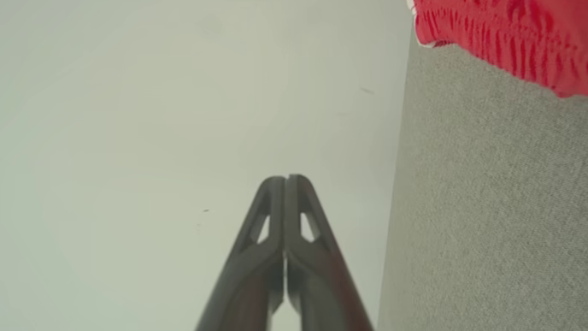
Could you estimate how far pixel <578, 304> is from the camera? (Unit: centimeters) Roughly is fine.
18 centimeters.
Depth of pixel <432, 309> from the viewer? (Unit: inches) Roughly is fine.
14 inches.
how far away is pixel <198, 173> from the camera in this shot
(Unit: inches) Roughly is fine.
24 inches.
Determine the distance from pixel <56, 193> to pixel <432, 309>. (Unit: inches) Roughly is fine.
21 inches.
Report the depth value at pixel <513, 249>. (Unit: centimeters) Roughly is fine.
23 centimeters.
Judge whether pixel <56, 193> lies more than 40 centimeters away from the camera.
Yes.
